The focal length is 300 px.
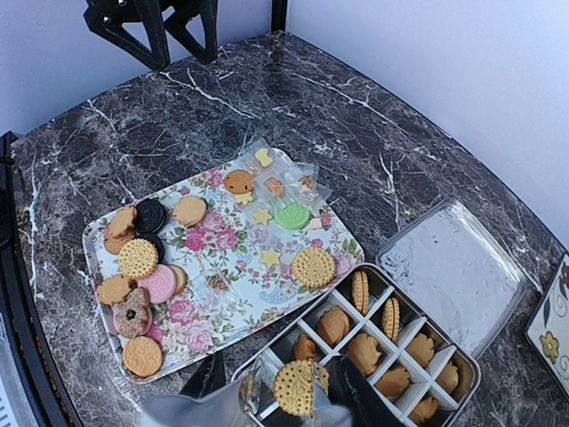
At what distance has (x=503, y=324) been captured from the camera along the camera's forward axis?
29.1 centimetres

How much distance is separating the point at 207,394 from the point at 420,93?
0.629 metres

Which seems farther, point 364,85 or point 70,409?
point 364,85

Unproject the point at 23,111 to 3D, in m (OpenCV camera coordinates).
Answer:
(-0.529, -0.215, 0.460)

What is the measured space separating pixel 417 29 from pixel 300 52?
0.906 feet

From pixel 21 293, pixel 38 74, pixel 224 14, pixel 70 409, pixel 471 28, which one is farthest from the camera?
pixel 224 14

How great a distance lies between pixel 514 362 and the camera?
27.6 centimetres

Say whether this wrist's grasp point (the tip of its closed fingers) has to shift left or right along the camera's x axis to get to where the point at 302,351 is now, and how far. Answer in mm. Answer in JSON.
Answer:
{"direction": "right", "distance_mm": 23}

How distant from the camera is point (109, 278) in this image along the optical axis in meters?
0.303

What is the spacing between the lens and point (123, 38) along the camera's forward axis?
0.622 feet

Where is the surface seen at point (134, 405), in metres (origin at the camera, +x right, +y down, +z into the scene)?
(-0.143, 0.193, 0.244)

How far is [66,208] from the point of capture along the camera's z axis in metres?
0.367

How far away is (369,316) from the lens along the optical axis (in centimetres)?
26.4

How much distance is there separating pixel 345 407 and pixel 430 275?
12.55 inches

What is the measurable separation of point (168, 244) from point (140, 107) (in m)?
0.301

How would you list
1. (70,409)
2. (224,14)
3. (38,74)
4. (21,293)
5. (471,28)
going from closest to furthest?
(70,409) < (21,293) < (471,28) < (38,74) < (224,14)

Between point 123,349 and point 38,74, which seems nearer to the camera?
point 123,349

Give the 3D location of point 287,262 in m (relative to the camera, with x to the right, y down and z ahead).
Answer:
(0.013, 0.055, 0.343)

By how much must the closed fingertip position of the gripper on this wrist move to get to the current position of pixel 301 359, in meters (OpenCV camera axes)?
(0.022, 0.076, 0.153)

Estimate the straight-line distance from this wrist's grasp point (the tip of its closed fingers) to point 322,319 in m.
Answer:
0.196

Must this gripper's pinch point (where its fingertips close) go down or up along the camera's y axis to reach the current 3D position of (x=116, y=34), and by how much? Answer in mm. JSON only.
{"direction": "up", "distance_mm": 192}

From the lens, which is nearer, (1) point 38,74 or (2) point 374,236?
(2) point 374,236

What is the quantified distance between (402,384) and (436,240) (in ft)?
0.660

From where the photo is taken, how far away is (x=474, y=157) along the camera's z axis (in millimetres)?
476

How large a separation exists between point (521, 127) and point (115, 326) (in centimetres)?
65.9

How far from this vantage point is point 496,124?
0.430 meters

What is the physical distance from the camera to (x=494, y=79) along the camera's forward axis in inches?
15.40
